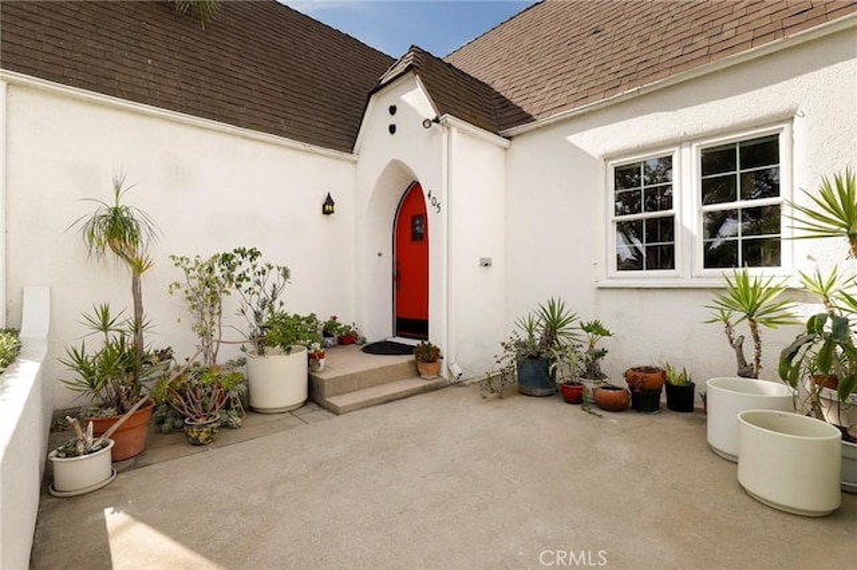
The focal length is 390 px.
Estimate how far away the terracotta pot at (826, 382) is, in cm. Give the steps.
Edge pixels: (811, 377), (838, 382)
Physical span ~ 23.1 cm
Span in the image = sqrt((838 - 811)**2 + (382 - 377)**2) = 27 px
Distance = focal length * physical span / span in the image = 390 * 23.1 / 27 = 333.7 cm
